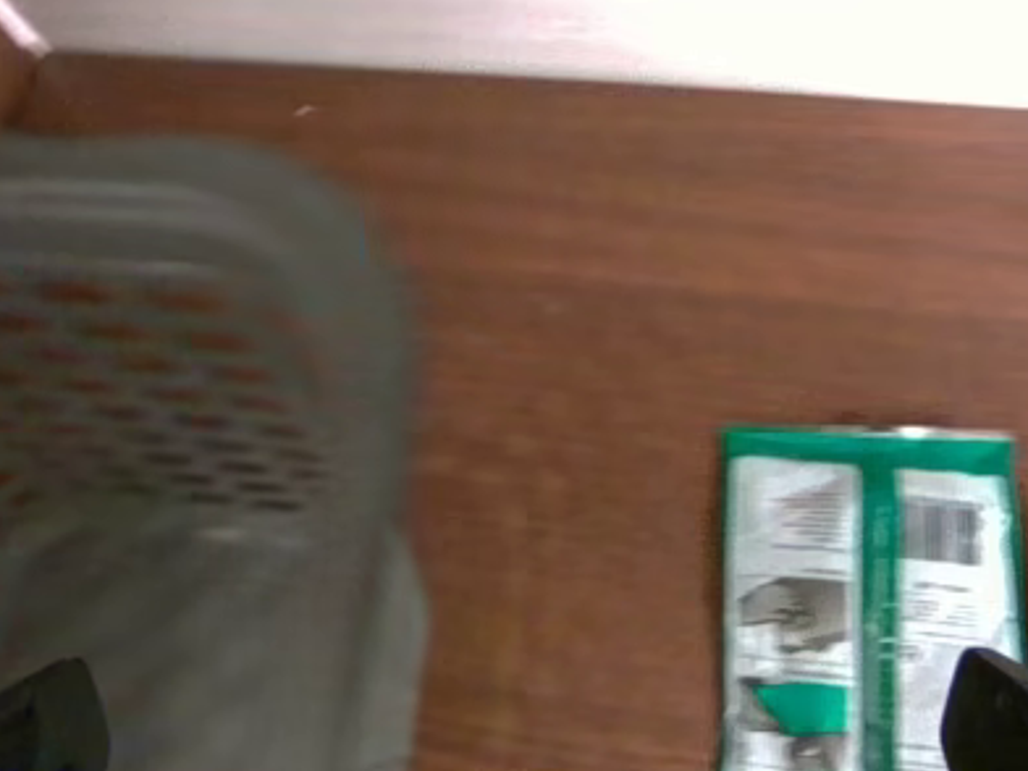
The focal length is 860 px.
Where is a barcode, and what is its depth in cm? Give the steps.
Position in the image: (942, 523)
Endpoints: (906, 529), (977, 534)
Size in pixels = √((977 - 906)² + (534 - 529)²) = 71 px
True size ≈ 3.3 cm
Depth = focal length × true size / size in pixels = 860 × 3.3 / 71 = 40.0 cm
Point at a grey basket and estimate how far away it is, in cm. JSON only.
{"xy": [51, 357], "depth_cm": 29.2}
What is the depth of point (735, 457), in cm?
45.1
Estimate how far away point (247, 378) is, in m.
0.28
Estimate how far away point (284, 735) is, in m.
0.15
